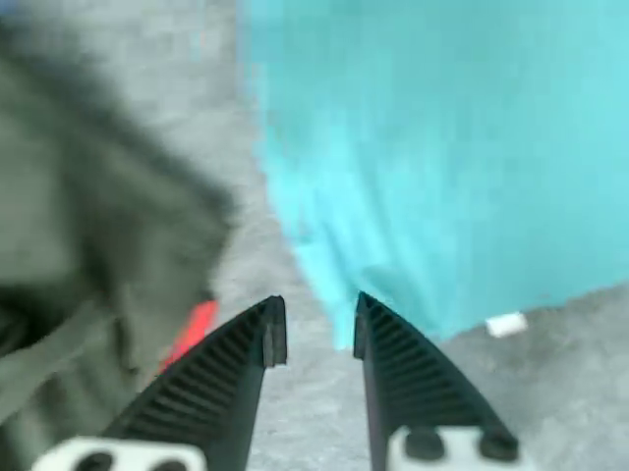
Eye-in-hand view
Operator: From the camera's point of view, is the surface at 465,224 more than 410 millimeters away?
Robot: No
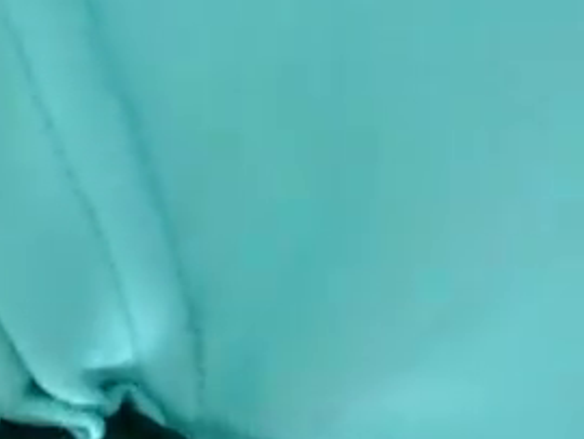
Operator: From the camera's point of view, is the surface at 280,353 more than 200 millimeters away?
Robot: No
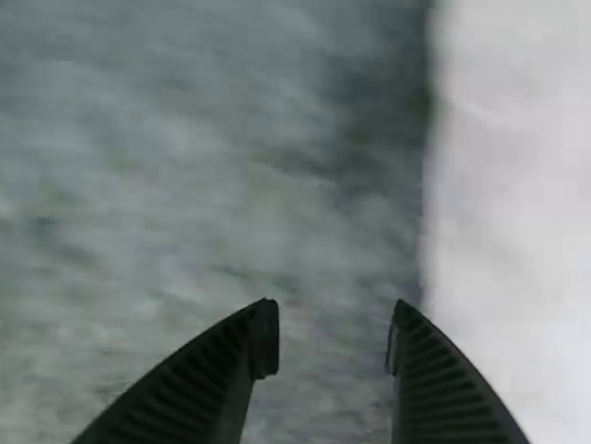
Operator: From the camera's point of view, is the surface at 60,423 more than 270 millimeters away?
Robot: No
